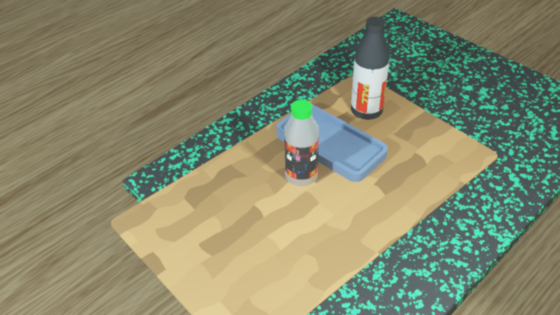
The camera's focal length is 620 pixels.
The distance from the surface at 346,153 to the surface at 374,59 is 159mm.
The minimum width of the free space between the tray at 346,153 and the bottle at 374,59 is 41mm.
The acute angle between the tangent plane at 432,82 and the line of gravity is 90°.
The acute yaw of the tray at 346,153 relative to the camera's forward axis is 47°.
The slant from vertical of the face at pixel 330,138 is 90°.
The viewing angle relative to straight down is 46°.
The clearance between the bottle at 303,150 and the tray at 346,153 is 13mm.
